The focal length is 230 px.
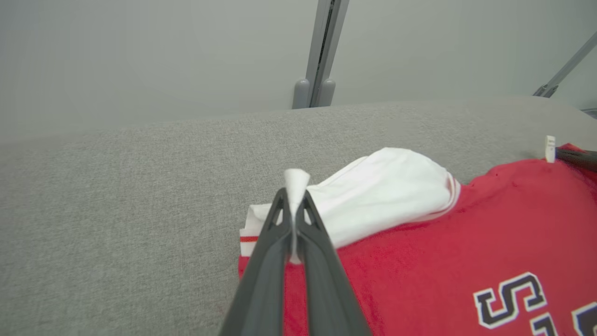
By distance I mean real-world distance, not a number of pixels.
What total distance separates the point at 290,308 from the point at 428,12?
688 mm

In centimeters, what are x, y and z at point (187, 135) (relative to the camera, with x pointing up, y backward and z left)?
(4.4, -23.5, 11.5)

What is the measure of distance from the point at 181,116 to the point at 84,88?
0.605ft

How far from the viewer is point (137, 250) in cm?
14.6

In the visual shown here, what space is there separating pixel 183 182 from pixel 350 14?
506 mm

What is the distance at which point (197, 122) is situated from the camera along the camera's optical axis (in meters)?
0.255

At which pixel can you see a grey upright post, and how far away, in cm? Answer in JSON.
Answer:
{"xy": [322, 46], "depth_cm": 53.0}

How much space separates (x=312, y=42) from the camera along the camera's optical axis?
508 millimetres

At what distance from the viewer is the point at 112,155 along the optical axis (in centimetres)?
20.3

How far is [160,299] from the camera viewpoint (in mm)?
129

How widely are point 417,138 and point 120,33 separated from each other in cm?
51.5

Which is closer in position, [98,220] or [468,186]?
[98,220]

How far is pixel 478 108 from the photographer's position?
14.22 inches

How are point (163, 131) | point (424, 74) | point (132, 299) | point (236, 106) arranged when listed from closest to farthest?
point (132, 299) < point (163, 131) < point (236, 106) < point (424, 74)

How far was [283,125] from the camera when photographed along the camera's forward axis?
0.259m

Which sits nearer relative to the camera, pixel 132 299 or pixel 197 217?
pixel 132 299

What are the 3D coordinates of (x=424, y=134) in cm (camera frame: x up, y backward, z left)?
(5.3, -27.4, -15.2)

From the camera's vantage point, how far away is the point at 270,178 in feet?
0.648
